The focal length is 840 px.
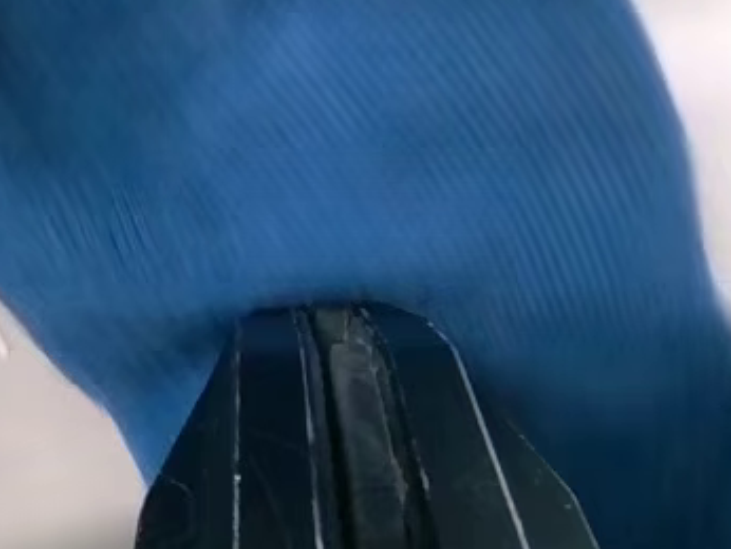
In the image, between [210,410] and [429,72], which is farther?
[429,72]

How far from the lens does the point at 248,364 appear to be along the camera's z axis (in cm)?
7.3

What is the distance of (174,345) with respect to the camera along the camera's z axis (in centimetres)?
8.7

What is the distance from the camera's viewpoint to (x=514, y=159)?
9.1 centimetres

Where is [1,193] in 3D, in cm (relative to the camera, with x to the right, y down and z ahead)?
(-3.9, -0.9, 8.5)

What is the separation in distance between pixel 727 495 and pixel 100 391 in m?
0.066

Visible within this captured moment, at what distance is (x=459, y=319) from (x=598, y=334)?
0.015 meters

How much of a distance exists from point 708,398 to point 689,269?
14mm

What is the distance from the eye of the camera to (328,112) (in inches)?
3.51

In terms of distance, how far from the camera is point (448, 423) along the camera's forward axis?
0.069 metres

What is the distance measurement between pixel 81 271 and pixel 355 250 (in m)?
0.029

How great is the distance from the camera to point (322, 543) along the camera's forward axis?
5.8cm

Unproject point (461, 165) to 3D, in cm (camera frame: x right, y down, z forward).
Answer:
(1.0, -1.2, 9.0)

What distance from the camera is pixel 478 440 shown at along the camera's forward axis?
0.222ft

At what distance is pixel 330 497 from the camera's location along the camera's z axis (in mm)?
63

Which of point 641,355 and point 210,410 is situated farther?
point 641,355

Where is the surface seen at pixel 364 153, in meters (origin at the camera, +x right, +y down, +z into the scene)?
(0.000, -0.013, 0.089)

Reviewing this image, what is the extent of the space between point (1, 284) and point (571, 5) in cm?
7.0

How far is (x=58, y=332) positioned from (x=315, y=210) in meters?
0.031

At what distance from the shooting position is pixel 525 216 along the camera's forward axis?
9.1cm
